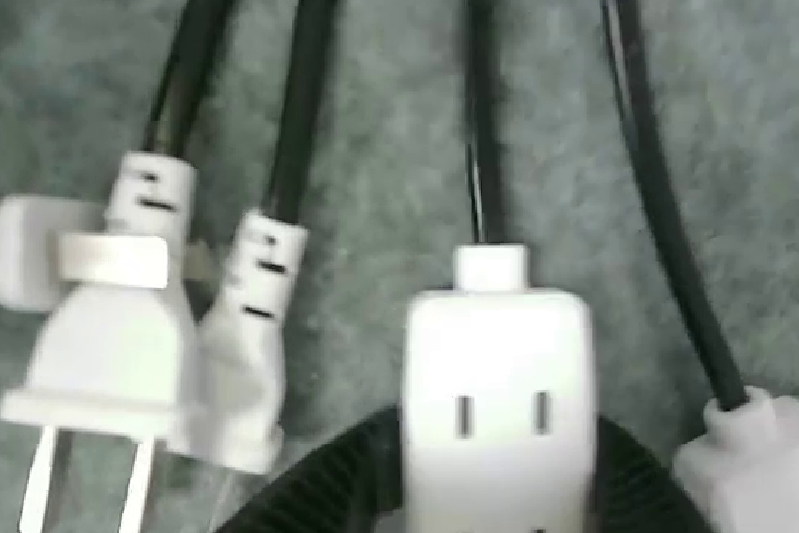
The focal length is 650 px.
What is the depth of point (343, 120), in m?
0.102
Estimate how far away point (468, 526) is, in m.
0.106
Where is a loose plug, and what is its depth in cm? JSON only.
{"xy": [101, 345], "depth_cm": 8.4}
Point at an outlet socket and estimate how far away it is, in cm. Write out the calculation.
Position in the image: (497, 357)
Endpoints: (400, 424), (596, 424)
Size in the image = 596 − 400 = 196 px
Actual size ≈ 3.1 cm
Depth = focal length × actual size / size in the image = 650 × 3.1 / 196 = 10.3 cm
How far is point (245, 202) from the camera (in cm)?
10.2
